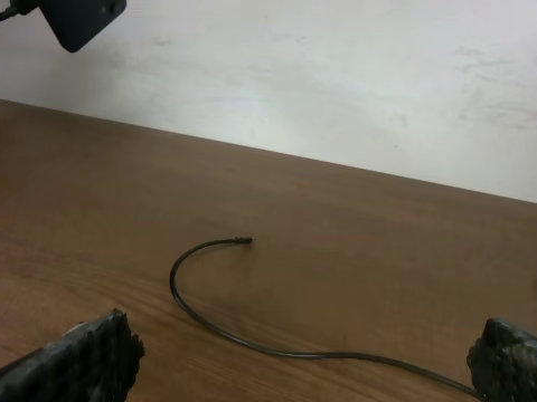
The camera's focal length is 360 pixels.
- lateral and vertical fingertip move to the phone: Left 196 mm / up 86 mm
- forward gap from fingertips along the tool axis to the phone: 265 mm
